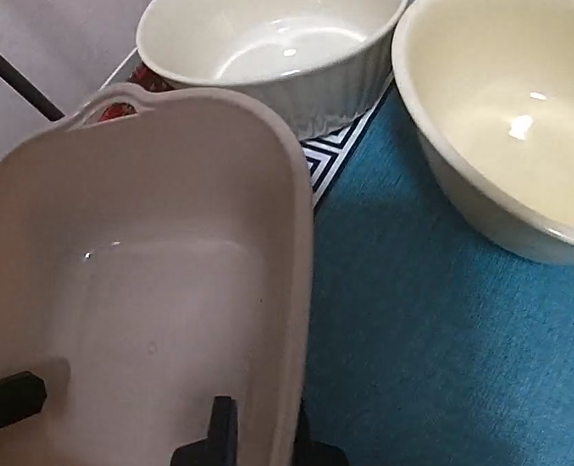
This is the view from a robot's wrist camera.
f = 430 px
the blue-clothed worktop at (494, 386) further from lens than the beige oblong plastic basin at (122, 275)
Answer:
No
